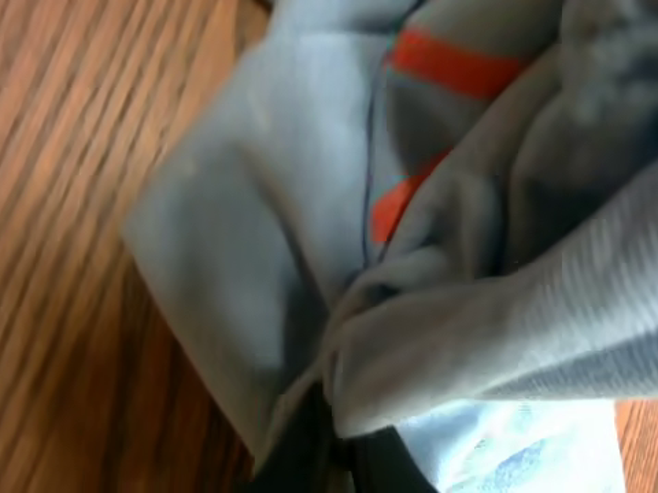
[request] How far from the surface at (435, 327) is the surface at (63, 200) (inches)?
[reply] 3.3 in.
[request] i need the depth for the surface at (435, 327)
I need it in inches.
[reply] 3.5 in.
[request] Estimate the camera's range to the surface at (509, 416). I need it in inches.
[reply] 4.8 in.
[request] Tell me how far into the scene the surface at (85, 43) sits, measured from the camera. I need it in inches.
[reply] 3.9 in.
[request] how far is the surface at (424, 100) from the surface at (85, 43) in real life
I need it in inches.
[reply] 3.2 in.
[request] What's the spatial distance between the surface at (575, 155) and the surface at (368, 107) (inches)?
[reply] 2.0 in.
[request] Need depth of the surface at (63, 200) from the camera. I need it in inches.
[reply] 3.9 in.
[request] I want to know how far the surface at (368, 107) is from the camera. I need it in inches.
[reply] 4.6 in.
